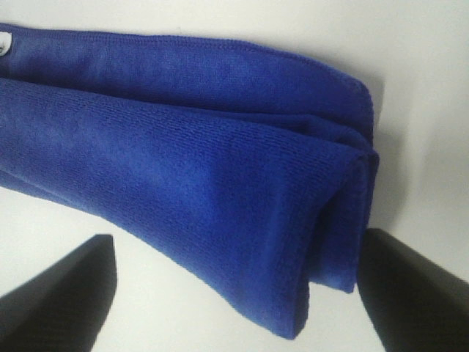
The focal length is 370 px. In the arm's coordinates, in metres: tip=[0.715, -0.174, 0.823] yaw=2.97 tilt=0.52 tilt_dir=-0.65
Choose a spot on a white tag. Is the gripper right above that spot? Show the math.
White tag: pixel (5, 37)
Going straight down, the gripper lands at: (300, 204)
Error right in the image: about -0.198 m
Error up in the image: about 0.096 m
Image right, in the arm's axes = (cos(yaw), sin(yaw)) = (cos(2.97), sin(2.97)) = (-0.985, 0.171)
Image up, in the arm's axes = (-sin(yaw), cos(yaw)) = (-0.171, -0.985)
Move = error right * image right + error up * image up = -0.198 * (-0.985, 0.171) + 0.096 * (-0.171, -0.985) = (0.179, -0.128) m
Goal = tip + move = (0.715, -0.174) + (0.179, -0.128) = (0.894, -0.302) m
Distance to move = sqrt(0.179^2 + (-0.128)^2) = 0.220 m
Lined up (within 0.02 m)? 0.220 >= 0.02, so no
